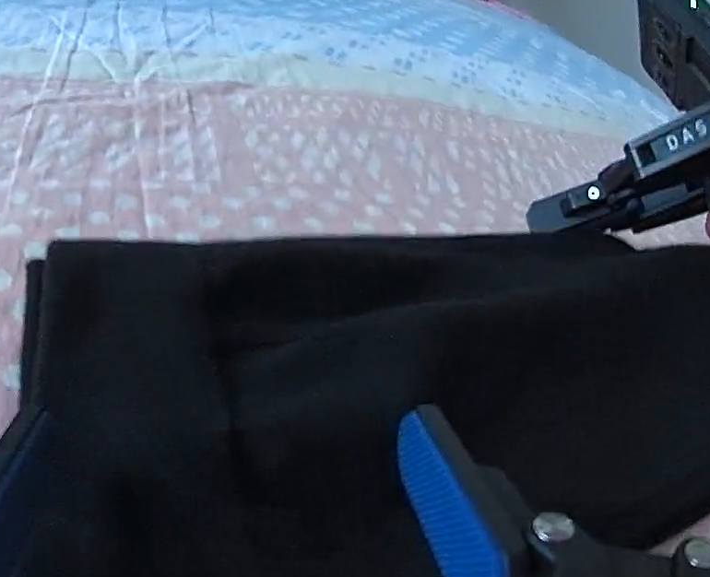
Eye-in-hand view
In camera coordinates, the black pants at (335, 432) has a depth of 0.142 meters.
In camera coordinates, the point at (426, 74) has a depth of 0.530 meters.
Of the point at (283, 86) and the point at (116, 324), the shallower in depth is the point at (116, 324).
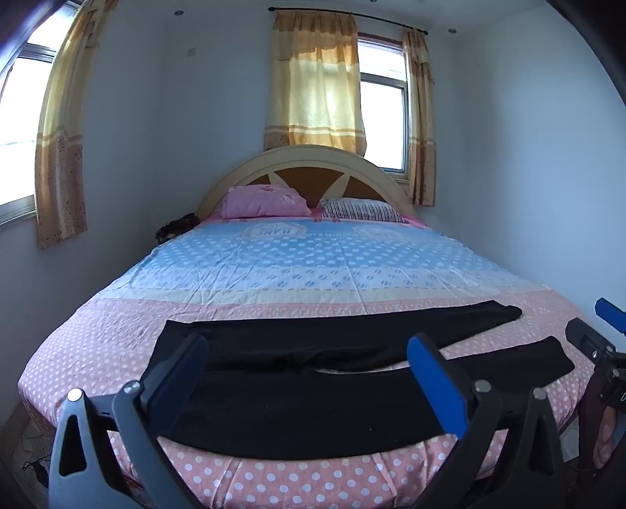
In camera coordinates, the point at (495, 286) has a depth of 0.637 meters.
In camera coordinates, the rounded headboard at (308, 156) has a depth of 1.793 meters.
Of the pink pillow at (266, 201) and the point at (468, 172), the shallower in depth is the pink pillow at (266, 201).
